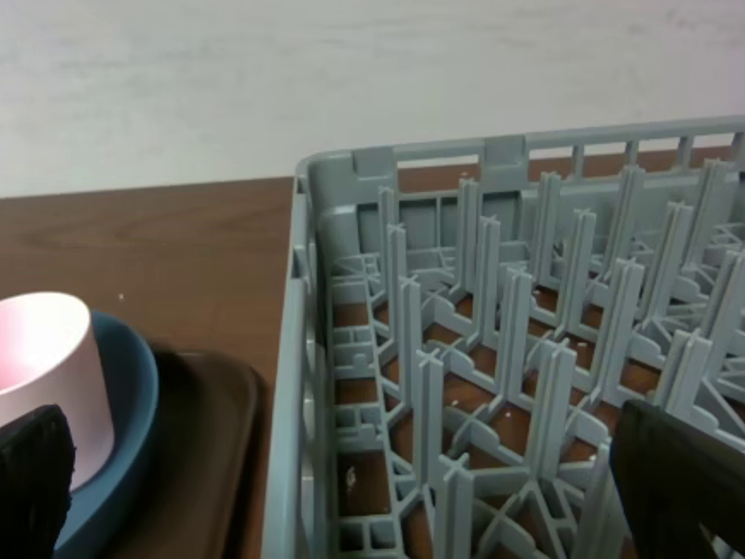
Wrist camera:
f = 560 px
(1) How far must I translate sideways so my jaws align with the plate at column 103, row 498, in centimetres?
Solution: 9.4 cm to the left
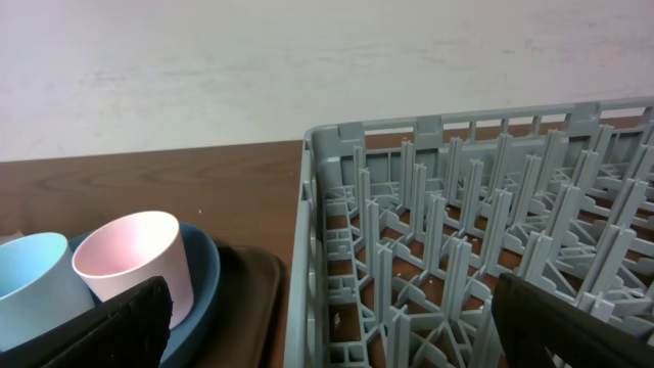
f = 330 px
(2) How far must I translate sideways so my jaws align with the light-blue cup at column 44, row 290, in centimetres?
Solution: 19.6 cm to the left
